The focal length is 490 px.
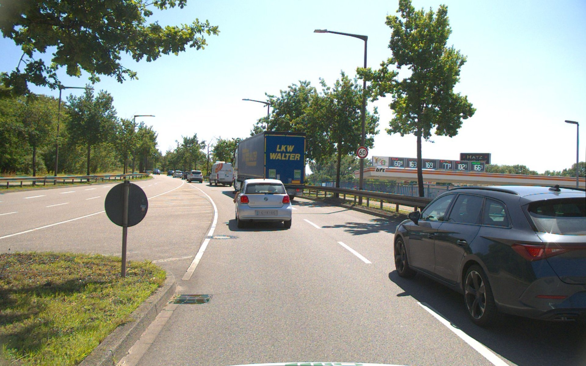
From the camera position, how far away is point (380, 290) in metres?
6.92

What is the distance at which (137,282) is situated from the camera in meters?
6.47

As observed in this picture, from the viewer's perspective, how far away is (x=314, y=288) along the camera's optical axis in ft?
23.6

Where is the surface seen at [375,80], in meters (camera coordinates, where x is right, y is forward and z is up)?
(2.93, 18.57, 3.56)

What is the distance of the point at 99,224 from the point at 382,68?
1127 centimetres

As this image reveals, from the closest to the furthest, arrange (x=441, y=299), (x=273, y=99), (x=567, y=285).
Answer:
(x=567, y=285), (x=441, y=299), (x=273, y=99)

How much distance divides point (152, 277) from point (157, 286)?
653 mm

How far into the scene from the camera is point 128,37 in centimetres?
673

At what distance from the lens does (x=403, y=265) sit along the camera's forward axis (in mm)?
8001

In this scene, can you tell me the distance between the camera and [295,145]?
1165 inches

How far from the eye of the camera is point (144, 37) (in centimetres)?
692

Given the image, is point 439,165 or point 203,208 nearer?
point 203,208

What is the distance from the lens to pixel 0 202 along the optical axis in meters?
24.9

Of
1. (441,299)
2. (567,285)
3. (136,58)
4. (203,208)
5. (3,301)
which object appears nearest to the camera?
(567,285)

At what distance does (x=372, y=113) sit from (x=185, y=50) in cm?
2364

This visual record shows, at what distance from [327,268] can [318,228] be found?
6.33 m

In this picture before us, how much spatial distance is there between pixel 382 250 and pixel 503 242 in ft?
19.0

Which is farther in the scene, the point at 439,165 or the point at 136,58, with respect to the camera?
the point at 439,165

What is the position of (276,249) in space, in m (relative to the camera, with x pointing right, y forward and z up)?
(-0.46, 10.57, -1.43)

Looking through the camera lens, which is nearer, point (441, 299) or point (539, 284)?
point (539, 284)

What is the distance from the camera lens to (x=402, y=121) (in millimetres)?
18820

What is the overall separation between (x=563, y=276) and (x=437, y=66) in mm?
14430

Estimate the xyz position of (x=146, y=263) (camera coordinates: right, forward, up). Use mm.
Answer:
(-2430, 7919, -1285)
